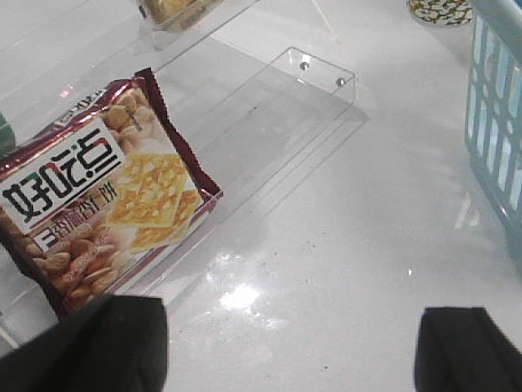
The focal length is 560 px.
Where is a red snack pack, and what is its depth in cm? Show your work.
Position in the image: (108, 189)
Opposite edges: (12, 256), (181, 137)
Apparent span = √((181 − 12)² + (256 − 137)²) = 207 px
Physical span ≈ 13.7 cm
Distance = focal length × physical span ÷ apparent span = 560 × 13.7 ÷ 207 = 37.1 cm
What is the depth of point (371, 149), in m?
0.493
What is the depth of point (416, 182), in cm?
46.4
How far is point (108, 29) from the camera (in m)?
0.640
